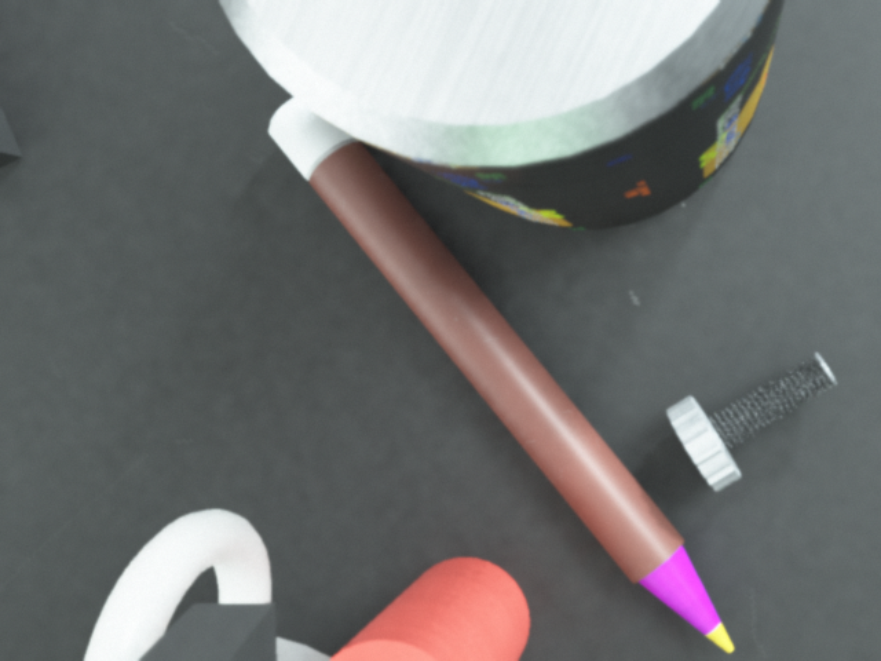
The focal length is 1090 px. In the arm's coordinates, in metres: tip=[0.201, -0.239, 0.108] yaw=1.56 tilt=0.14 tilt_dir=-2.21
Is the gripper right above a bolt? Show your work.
Bolt: at (750, 413)
Spot straight below the gripper: (677, 520)
Offset right in the image: about 0.016 m
Offset up in the image: about 0.024 m
Image right, in the arm's axes = (cos(yaw), sin(yaw)) = (cos(1.56), sin(1.56)) = (0.011, 1.000)
Image up, in the arm's axes = (-sin(yaw), cos(yaw)) = (-1.000, 0.011)
Move = offset right * image right + offset up * image up = 0.016 * (0.011, 1.000) + 0.024 * (-1.000, 0.011) = (-0.024, 0.016) m
Target = tip + move = (0.201, -0.239) + (-0.024, 0.016) = (0.177, -0.223) m
Length of the move = sqrt((-0.024)^2 + 0.016^2) = 0.029 m
Lined up (within 0.02 m)? 0.029 >= 0.02, so no
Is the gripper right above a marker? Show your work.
Marker: at (496, 362)
Spot straight below the gripper: (677, 520)
Offset right in the image: about -0.035 m
Offset up in the image: about 0.034 m
Image right, in the arm's axes = (cos(yaw), sin(yaw)) = (cos(1.56), sin(1.56)) = (0.011, 1.000)
Image up, in the arm's axes = (-sin(yaw), cos(yaw)) = (-1.000, 0.011)
Move = offset right * image right + offset up * image up = -0.035 * (0.011, 1.000) + 0.034 * (-1.000, 0.011) = (-0.034, -0.035) m
Target = tip + move = (0.201, -0.239) + (-0.034, -0.035) = (0.167, -0.274) m
Length of the move = sqrt((-0.034)^2 + (-0.035)^2) = 0.049 m
Lined up (within 0.02 m)? 0.049 >= 0.02, so no
